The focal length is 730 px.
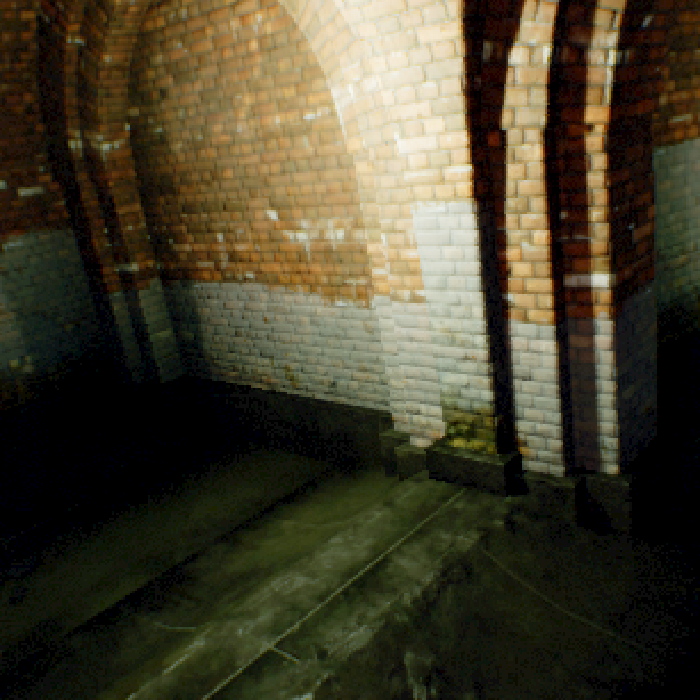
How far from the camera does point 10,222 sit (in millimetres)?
7254

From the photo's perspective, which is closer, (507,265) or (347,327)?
(507,265)

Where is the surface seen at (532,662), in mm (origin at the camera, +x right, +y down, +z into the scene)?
(931, 1591, 3587)

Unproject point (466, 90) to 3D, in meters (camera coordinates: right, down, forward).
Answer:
(0.63, -1.39, 3.97)

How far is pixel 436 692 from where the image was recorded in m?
3.40

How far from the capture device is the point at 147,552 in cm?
567

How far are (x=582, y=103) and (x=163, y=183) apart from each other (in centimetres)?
446

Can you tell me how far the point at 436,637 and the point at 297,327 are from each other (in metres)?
3.43

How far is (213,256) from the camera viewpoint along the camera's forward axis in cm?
700

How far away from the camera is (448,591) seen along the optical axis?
153 inches

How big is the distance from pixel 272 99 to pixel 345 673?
4294 mm

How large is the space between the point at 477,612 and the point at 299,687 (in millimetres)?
1061

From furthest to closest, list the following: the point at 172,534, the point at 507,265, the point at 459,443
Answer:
the point at 172,534, the point at 459,443, the point at 507,265

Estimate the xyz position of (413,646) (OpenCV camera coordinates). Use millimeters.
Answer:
(325, 1492, 3576)

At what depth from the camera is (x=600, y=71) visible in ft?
12.4

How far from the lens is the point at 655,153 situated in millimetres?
5635

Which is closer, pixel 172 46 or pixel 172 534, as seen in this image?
pixel 172 534

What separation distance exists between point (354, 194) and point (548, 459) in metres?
2.44

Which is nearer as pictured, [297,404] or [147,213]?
[297,404]

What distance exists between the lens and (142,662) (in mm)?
3969

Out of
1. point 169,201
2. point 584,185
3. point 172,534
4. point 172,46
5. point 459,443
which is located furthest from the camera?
point 169,201

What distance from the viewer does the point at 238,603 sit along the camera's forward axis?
4118mm

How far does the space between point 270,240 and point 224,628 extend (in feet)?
11.5
